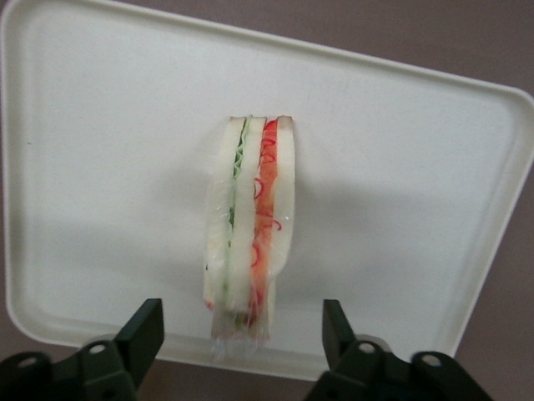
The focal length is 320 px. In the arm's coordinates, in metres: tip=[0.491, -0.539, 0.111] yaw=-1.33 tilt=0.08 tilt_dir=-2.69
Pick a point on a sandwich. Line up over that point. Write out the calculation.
Sandwich: pixel (250, 226)
Where the gripper would land: (245, 301)
Error right in the image ≈ 0.003 m
Error up in the image ≈ 0.035 m
Image right, in the arm's axes = (cos(yaw), sin(yaw)) = (cos(-1.33), sin(-1.33)) = (0.238, -0.971)
Image up, in the arm's axes = (-sin(yaw), cos(yaw)) = (0.971, 0.238)
Move = error right · image right + error up · image up = 0.003 · (0.238, -0.971) + 0.035 · (0.971, 0.238) = (0.035, 0.005) m
New position = tip + move = (0.491, -0.539) + (0.035, 0.005) = (0.526, -0.534) m
Length of the move = √(0.035² + 0.005²) = 0.035 m
Lined up before moving (within 0.02 m)? 0.035 ≥ 0.02, so no
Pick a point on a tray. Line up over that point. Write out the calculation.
Tray: pixel (100, 167)
Where the gripper would land: (245, 301)
Error right in the image ≈ -0.112 m
Error up in the image ≈ 0.061 m
Image right, in the arm's axes = (cos(yaw), sin(yaw)) = (cos(-1.33), sin(-1.33)) = (0.238, -0.971)
Image up, in the arm's axes = (-sin(yaw), cos(yaw)) = (0.971, 0.238)
Move = error right · image right + error up · image up = -0.112 · (0.238, -0.971) + 0.061 · (0.971, 0.238) = (0.033, 0.123) m
New position = tip + move = (0.491, -0.539) + (0.033, 0.123) = (0.524, -0.416) m
Length of the move = √(0.033² + 0.123²) = 0.127 m
Lined up before moving (within 0.02 m)? 0.127 ≥ 0.02, so no
